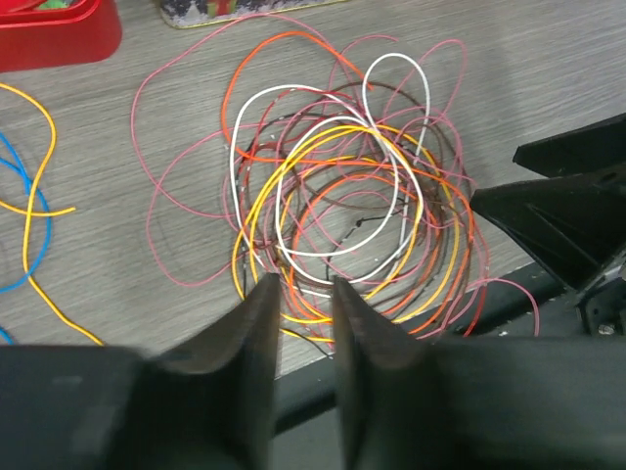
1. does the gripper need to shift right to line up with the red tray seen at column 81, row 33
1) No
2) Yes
1) No
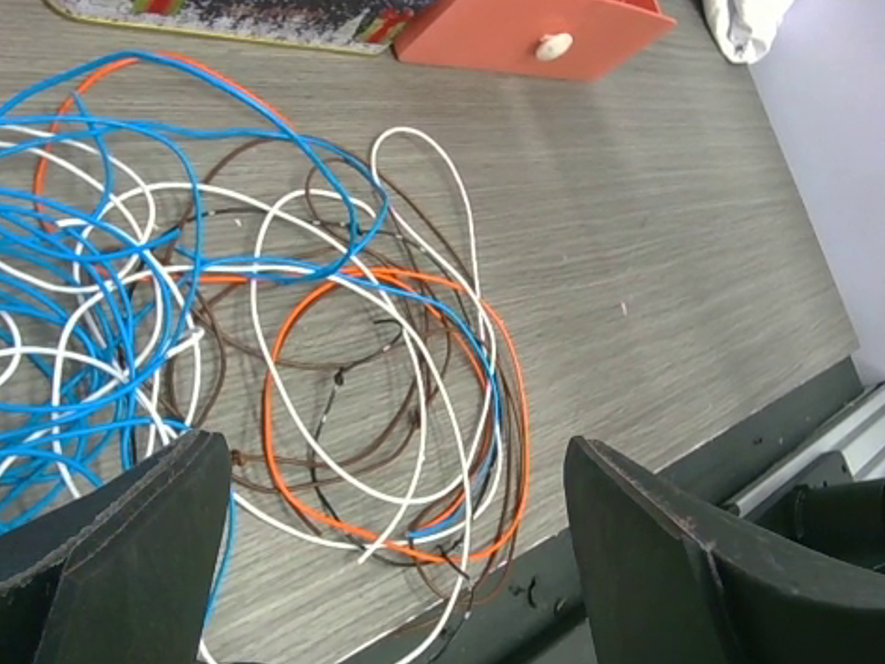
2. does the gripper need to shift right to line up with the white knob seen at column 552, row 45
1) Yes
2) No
1) Yes
